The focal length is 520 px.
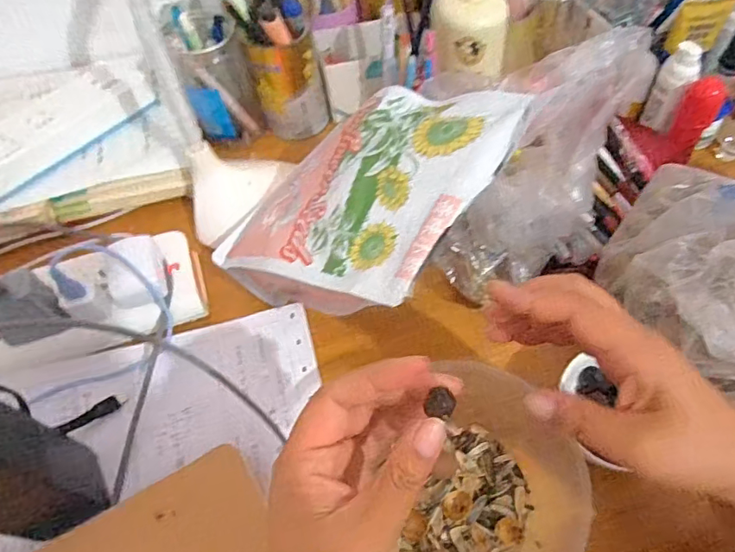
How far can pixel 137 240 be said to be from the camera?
48.1 centimetres

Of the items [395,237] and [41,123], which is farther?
[41,123]

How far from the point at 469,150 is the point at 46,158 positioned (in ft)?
1.436

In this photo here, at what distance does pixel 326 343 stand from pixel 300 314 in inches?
1.57

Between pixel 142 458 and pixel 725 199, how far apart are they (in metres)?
0.476

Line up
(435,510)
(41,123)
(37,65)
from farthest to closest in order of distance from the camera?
(37,65), (41,123), (435,510)

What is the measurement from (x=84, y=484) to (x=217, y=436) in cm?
9.3

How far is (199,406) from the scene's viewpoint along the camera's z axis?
1.500 ft

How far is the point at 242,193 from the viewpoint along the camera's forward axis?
549 millimetres

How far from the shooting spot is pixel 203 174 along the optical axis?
1.752ft

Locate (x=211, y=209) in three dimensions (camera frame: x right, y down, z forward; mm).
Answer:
(-146, -62, 540)

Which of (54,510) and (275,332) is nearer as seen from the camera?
(54,510)

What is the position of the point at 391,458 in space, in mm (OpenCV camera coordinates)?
(12, 81, 225)

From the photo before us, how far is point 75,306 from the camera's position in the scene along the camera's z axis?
0.460 meters

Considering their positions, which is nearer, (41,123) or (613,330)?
(613,330)

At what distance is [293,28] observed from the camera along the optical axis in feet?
1.819

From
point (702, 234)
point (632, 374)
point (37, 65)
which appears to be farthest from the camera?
point (37, 65)

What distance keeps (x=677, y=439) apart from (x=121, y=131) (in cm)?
59.1

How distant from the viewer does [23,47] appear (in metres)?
0.680

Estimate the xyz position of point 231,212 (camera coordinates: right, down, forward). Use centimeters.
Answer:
(-12.8, -6.1, 54.4)

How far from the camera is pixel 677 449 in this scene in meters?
0.224

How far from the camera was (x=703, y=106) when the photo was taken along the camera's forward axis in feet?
1.640

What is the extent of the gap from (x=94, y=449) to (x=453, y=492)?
0.920 feet
